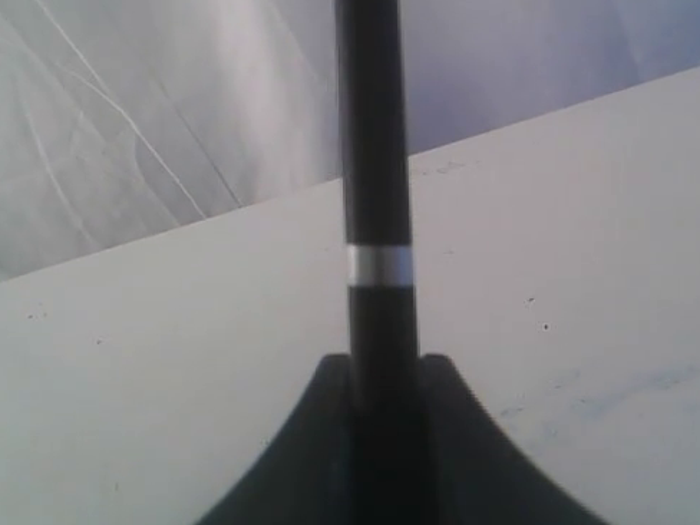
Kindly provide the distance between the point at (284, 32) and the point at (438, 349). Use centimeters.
roughly 34.6 cm
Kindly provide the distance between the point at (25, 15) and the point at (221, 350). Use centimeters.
roughly 40.6 cm
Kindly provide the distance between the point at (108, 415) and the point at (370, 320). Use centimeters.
roughly 42.1 cm
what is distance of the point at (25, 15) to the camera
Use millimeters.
roughly 661 mm
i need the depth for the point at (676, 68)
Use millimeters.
roughly 542 mm
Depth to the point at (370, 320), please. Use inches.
roughly 4.0 in
